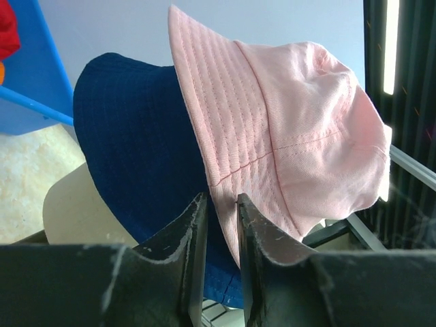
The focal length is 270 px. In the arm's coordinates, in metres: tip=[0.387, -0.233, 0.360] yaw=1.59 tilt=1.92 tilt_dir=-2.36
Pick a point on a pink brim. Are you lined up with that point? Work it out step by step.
Pink brim: at (231, 137)
Spot straight below the gripper: (223, 198)
Gap right in the picture ≈ -0.028 m (measured parallel to the ground, though from here the point appears right of the landing spot)
Gap up in the picture ≈ 0.005 m
Picture right, in the arm's axes = (cos(yaw), sin(yaw)) = (cos(1.59), sin(1.59)) = (-0.019, 1.000)
Picture up, in the arm's axes = (-sin(yaw), cos(yaw)) = (-1.000, -0.019)
Move = gap right · picture right + gap up · picture up = -0.028 · (-0.019, 1.000) + 0.005 · (-1.000, -0.019) = (-0.004, -0.028) m
Goal = tip + move = (0.387, -0.233) + (-0.004, -0.028) = (0.383, -0.261) m
Distance to move = √((-0.004)² + (-0.028)²) = 0.028 m
Lined up (within 0.02 m)? 0.028 ≥ 0.02, so no
